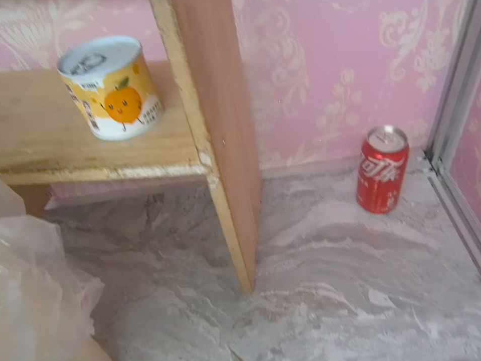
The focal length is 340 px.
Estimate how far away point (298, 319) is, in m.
0.429
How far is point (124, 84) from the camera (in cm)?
29.9
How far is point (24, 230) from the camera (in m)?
0.202
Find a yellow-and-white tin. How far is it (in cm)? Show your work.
Pixel: (103, 70)
Opposite edges: (75, 101), (149, 75)
Span in pixels = sqrt((149 - 75)^2 + (101 - 75)^2) = 78 px
Real span ≈ 7.0 cm
Depth = focal length * real span / span in pixels = 340 * 7.0 / 78 = 30.5 cm
